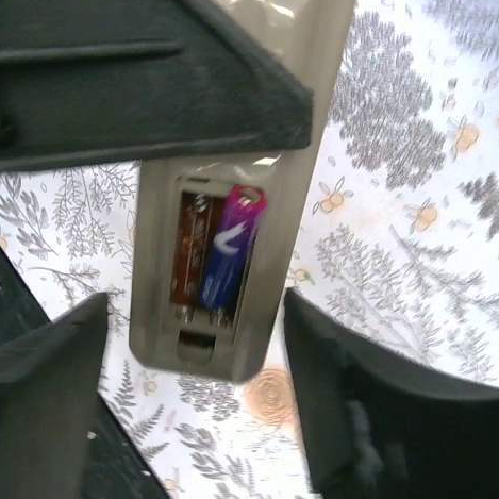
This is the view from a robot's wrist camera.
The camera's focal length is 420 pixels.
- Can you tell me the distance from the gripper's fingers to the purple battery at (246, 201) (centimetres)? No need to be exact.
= 5
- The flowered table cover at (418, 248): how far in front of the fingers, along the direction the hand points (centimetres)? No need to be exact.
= 10
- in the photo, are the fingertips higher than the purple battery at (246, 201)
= no
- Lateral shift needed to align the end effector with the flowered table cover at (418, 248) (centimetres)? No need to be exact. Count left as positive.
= -15
